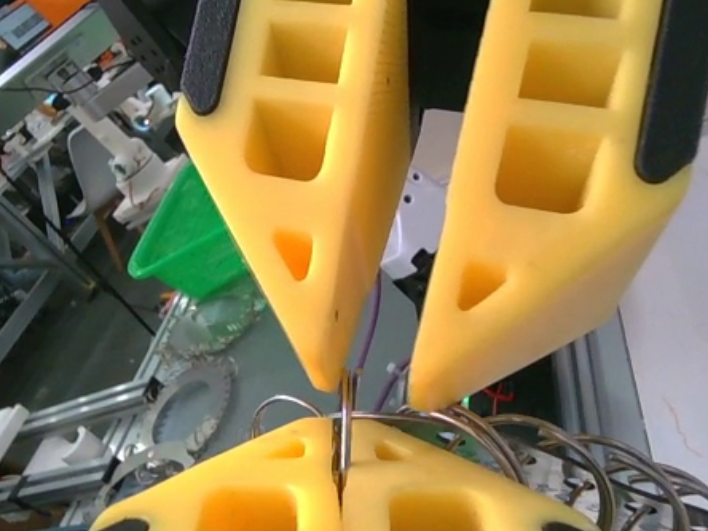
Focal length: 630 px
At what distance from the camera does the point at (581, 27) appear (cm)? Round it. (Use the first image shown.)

7

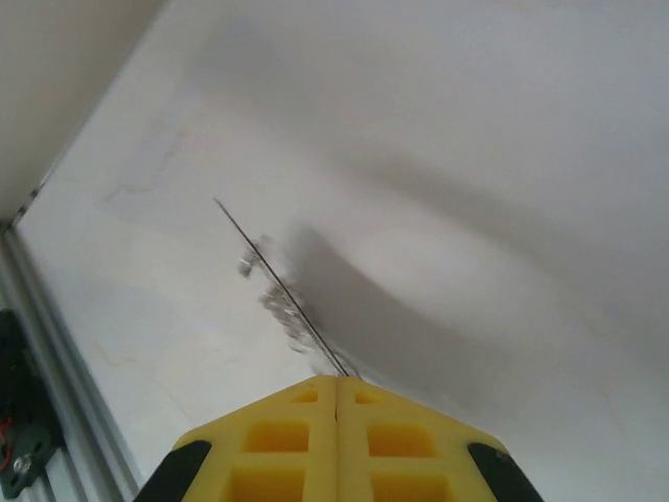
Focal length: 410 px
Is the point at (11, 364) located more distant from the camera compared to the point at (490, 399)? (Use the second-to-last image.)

Yes.

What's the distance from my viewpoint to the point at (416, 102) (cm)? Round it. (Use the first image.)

13

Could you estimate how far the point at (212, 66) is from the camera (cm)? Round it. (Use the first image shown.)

8

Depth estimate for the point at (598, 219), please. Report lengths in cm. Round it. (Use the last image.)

20

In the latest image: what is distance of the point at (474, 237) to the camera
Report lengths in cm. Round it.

23

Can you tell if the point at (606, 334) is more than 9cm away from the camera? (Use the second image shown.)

Yes.

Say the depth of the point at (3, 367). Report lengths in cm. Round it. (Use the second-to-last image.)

371

